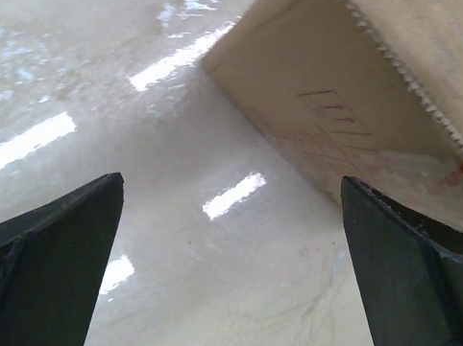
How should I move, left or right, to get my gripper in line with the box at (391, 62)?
Hmm, right.

